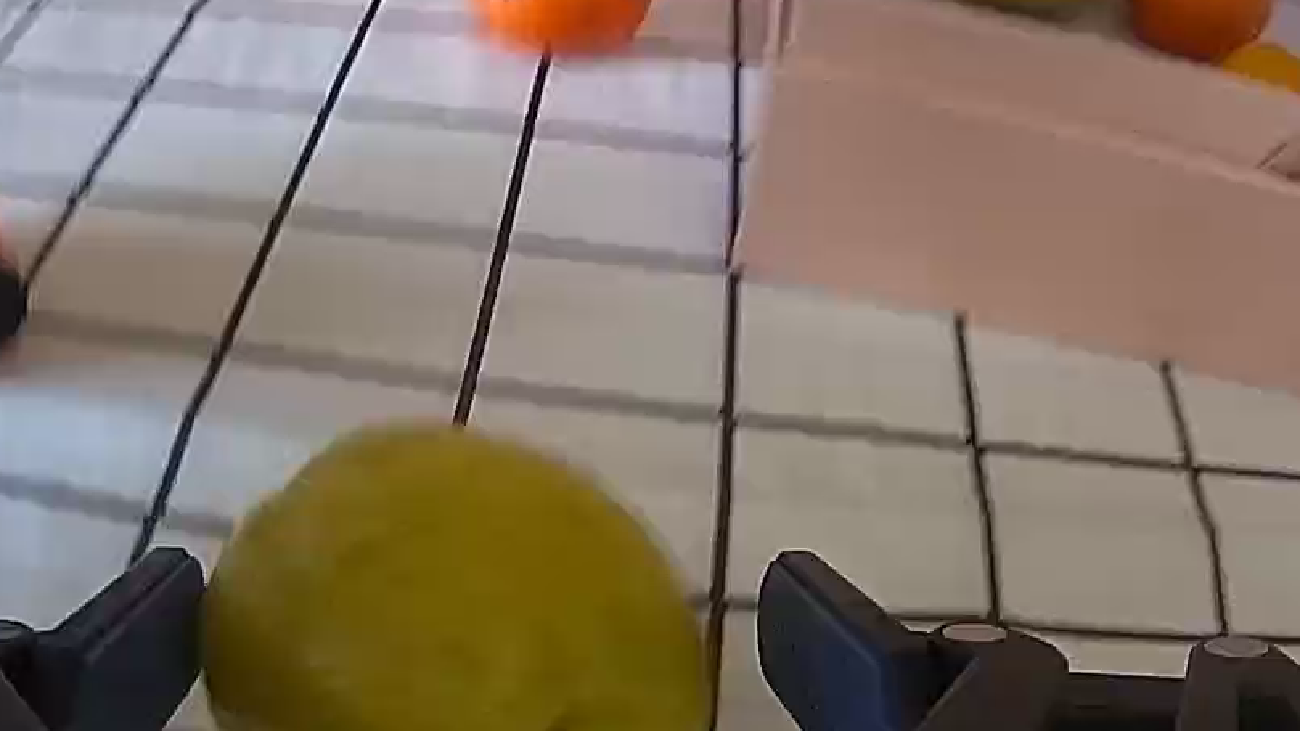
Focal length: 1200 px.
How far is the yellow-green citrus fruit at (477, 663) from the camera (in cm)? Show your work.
Actual span ≈ 5.0 cm
Edges: (204, 663), (706, 663)
Span in pixels = 706 − 204 = 502 px
Depth = focal length × actual span / span in pixels = 1200 × 5.0 / 502 = 12.0 cm
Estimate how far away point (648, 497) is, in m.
0.202
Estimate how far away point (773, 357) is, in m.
0.224
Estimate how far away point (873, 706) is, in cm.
9.3
